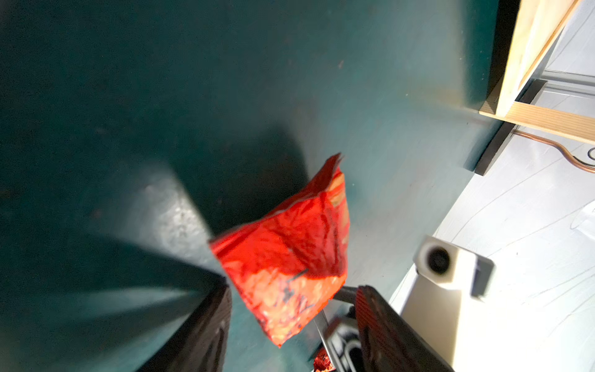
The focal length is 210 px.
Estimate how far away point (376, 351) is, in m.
0.083
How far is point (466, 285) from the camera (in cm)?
15.1
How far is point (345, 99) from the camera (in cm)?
9.0
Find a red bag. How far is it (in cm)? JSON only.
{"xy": [282, 256], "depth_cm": 7.9}
